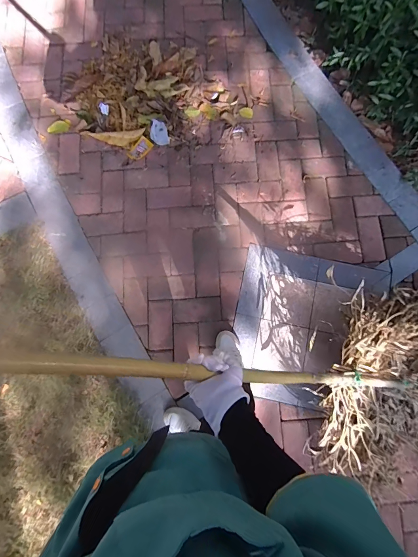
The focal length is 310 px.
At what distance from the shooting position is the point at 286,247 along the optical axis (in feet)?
4.26

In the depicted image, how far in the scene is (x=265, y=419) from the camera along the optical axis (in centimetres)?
116.0

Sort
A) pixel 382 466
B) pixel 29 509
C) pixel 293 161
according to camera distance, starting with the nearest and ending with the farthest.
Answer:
pixel 382 466
pixel 29 509
pixel 293 161

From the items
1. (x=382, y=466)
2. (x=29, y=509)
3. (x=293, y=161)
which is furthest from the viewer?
(x=293, y=161)

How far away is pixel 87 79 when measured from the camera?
1452 mm

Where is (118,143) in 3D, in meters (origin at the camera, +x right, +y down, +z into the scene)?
(-0.410, -0.608, 1.385)

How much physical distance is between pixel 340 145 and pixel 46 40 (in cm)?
154.3

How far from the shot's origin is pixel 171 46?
149.2 centimetres

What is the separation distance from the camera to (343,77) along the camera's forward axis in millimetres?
1454

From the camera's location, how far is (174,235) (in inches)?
51.92

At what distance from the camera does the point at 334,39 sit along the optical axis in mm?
1408

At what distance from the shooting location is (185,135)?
4.599 feet

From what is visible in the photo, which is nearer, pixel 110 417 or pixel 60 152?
pixel 110 417

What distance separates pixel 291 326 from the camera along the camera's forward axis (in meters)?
1.24

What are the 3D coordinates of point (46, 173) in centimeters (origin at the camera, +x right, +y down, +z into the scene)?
(-73.9, -47.5, 139.3)

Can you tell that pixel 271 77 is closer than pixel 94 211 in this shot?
No

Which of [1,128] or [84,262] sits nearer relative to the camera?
[84,262]

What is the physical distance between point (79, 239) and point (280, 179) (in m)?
0.91

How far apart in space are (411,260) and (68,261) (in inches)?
57.08

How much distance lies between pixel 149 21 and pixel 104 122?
628 mm

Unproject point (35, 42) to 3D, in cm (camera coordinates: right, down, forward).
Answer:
(-87.6, -118.7, 154.8)

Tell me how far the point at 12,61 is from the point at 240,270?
1525mm

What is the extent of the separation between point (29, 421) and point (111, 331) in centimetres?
43.6
